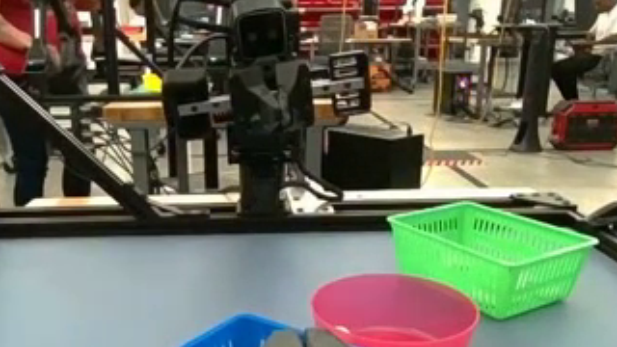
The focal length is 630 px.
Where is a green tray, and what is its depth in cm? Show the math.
Pixel: (492, 266)
Opposite edges: (394, 233), (573, 286)
Span in the image = √((573 - 394)² + (286 - 233)²) = 187 px
True span ≈ 16.0 cm
Distance from the camera = focal length · true span / span in the image = 630 · 16.0 / 187 = 53.9 cm
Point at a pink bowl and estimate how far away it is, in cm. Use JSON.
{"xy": [398, 315], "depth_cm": 50.3}
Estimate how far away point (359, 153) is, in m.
2.441
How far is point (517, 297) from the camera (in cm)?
51.6
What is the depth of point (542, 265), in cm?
50.6
